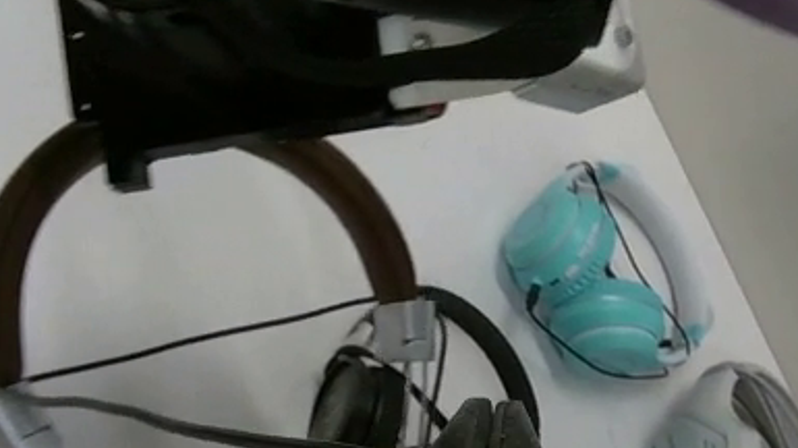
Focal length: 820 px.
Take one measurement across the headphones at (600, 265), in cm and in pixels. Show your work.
Actual size ≈ 17.4 cm
Endpoints: (541, 190), (679, 364)
Size in the image = sqrt((679 - 541)^2 + (364 - 190)^2) = 222 px
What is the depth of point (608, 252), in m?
0.582
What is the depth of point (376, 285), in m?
0.323
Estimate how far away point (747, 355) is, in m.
0.763
